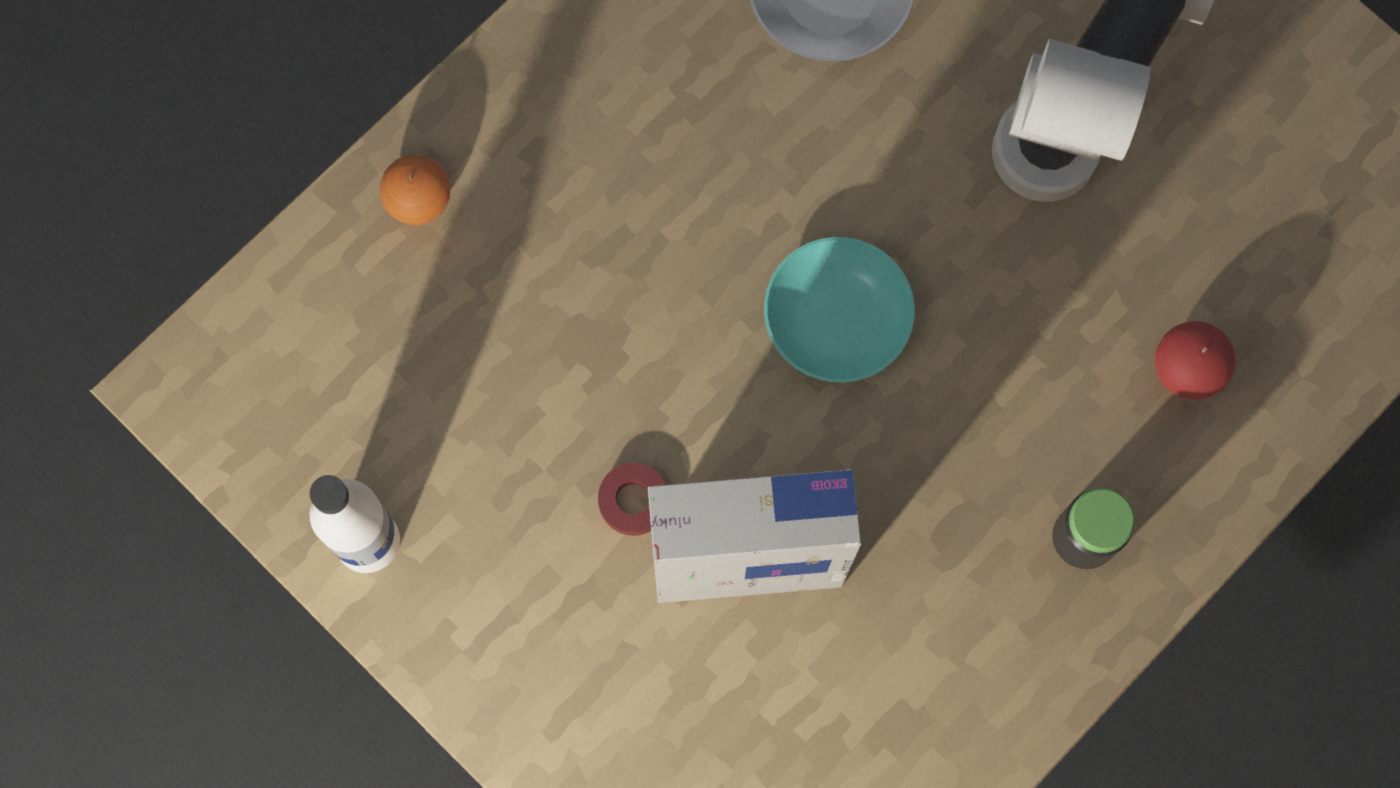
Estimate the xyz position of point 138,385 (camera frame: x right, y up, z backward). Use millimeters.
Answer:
(-522, 8, -2082)

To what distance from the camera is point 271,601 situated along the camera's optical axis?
2.710 m

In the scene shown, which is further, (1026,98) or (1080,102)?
(1026,98)

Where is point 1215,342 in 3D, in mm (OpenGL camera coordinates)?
(467, 47, -2030)

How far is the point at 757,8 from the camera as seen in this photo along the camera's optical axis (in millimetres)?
2148

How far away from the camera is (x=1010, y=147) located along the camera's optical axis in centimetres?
210.4

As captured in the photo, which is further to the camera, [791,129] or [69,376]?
[69,376]

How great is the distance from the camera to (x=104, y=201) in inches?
111.26

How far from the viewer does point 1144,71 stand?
1.756 meters

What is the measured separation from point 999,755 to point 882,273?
1.495ft

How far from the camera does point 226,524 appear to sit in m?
2.052

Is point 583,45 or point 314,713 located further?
point 314,713

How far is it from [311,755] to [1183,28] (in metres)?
1.315

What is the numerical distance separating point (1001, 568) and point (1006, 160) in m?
0.382

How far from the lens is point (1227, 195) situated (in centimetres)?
213.1

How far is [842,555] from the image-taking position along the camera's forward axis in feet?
6.101

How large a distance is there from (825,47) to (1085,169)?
0.274 m
